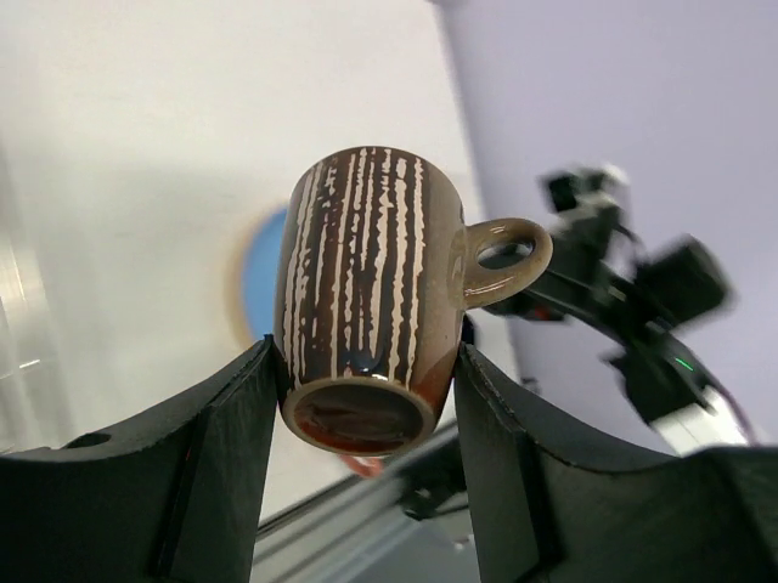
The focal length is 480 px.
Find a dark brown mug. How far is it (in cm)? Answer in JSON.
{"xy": [382, 273], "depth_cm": 12.4}
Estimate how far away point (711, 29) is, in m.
0.631
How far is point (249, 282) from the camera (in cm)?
45.2
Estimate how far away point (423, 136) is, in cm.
74.6
